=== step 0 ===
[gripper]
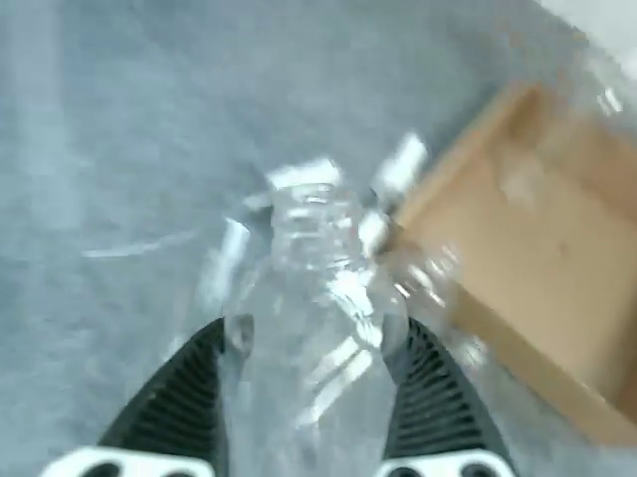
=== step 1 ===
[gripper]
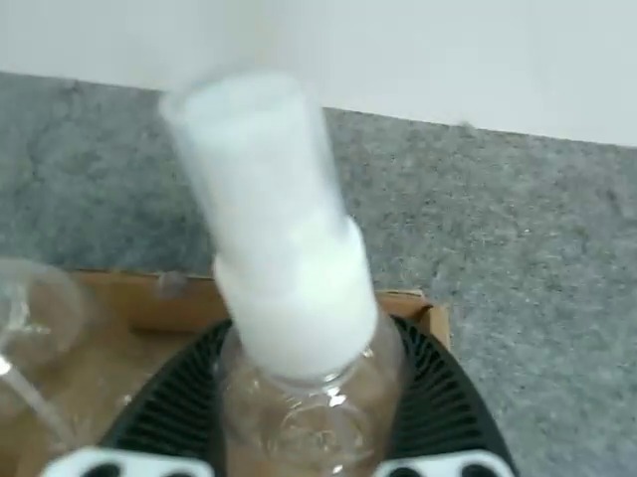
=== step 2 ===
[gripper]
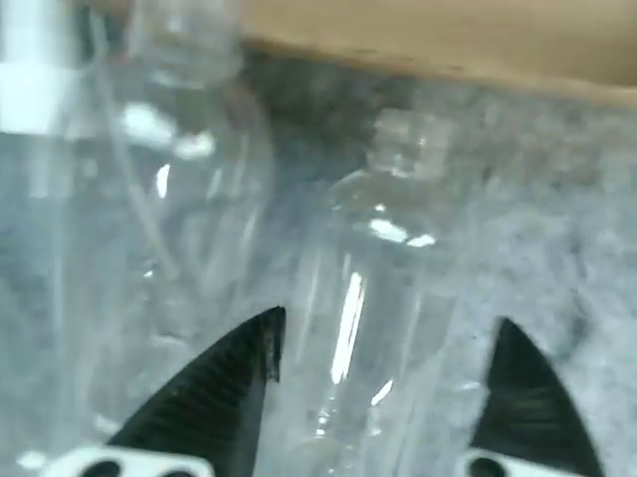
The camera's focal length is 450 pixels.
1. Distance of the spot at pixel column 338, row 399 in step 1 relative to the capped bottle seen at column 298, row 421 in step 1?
10 mm
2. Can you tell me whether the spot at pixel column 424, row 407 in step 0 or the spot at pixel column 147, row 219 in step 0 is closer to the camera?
the spot at pixel column 424, row 407 in step 0
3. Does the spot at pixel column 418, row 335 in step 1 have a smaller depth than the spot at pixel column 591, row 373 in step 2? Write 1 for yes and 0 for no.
1
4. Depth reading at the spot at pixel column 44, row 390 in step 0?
207 mm
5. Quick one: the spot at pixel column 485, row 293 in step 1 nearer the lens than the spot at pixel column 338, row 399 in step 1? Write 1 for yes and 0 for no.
0
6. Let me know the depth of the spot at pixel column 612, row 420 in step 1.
168 mm
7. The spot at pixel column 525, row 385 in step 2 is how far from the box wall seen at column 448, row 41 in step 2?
83 mm
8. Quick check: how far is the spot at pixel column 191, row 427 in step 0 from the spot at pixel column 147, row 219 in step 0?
191 mm
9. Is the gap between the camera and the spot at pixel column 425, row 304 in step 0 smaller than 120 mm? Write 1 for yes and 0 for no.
0
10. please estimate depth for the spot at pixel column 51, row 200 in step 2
133 mm
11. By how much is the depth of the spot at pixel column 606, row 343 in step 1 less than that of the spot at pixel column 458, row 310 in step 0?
51 mm
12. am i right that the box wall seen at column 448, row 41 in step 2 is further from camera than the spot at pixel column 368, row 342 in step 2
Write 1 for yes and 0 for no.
0
